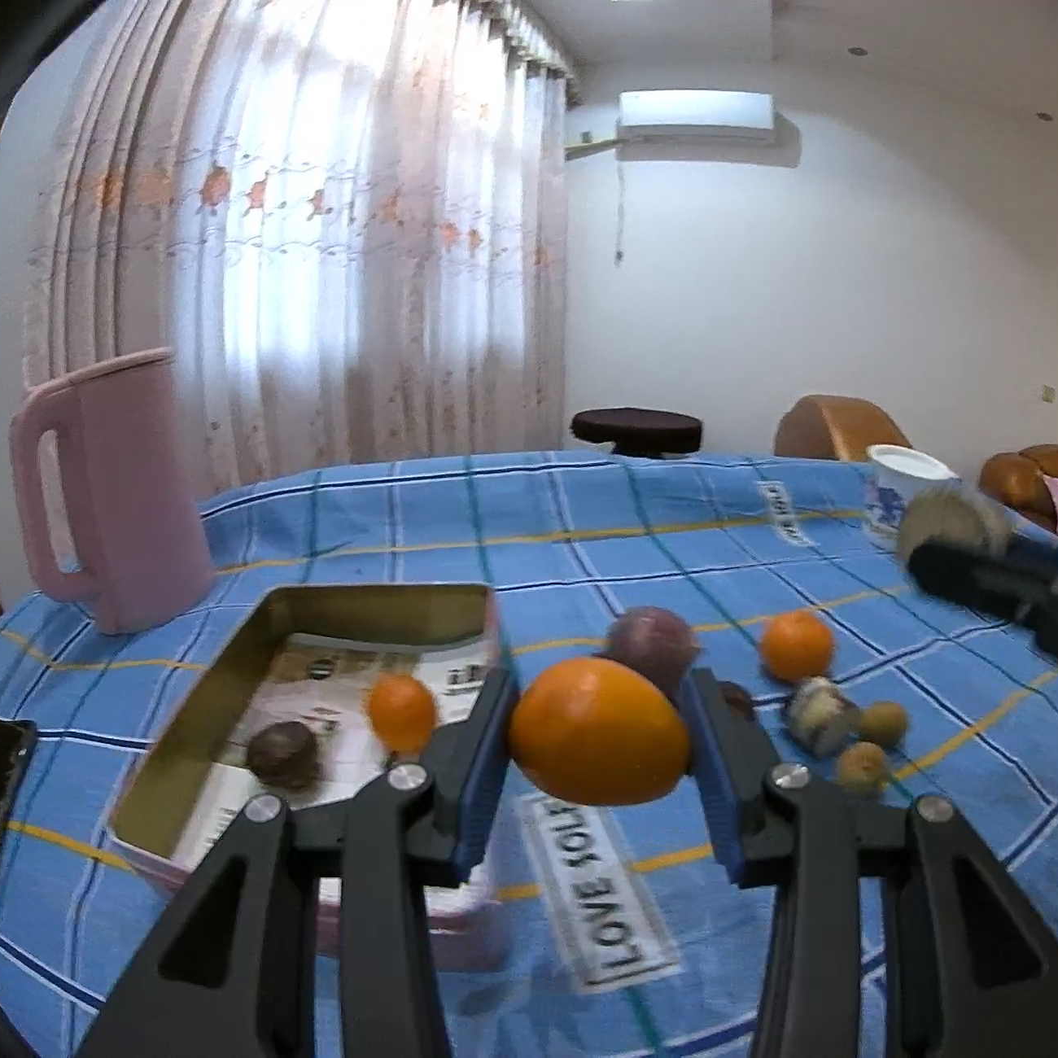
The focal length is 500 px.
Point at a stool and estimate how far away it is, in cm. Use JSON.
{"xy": [637, 428], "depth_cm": 210.3}
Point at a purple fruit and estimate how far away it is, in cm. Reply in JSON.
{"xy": [653, 642], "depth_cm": 24.7}
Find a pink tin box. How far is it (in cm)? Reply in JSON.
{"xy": [320, 618], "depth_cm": 27.7}
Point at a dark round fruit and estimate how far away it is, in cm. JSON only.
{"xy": [281, 752], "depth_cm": 17.0}
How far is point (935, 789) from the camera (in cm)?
18.7
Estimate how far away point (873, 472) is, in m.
0.469
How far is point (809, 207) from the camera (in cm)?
193.2
